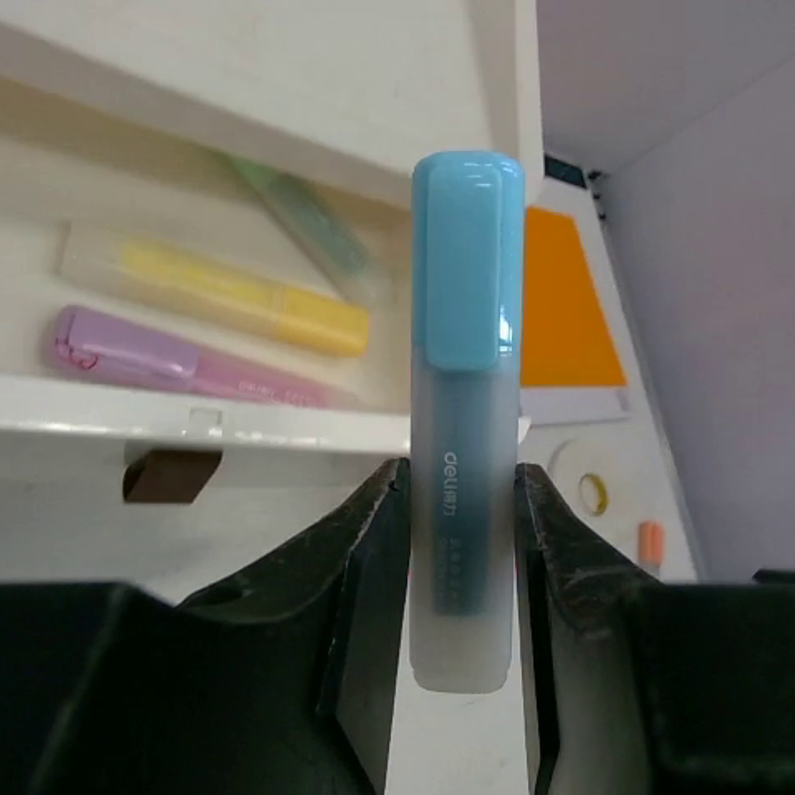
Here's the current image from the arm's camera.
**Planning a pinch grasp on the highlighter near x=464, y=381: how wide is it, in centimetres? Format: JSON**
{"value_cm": 2}

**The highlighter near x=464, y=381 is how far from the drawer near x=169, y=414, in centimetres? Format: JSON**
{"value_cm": 10}

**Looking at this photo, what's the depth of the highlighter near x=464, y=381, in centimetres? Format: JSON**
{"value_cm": 13}

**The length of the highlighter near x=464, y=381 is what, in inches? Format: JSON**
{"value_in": 4}

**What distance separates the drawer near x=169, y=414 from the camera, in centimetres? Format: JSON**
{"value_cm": 18}

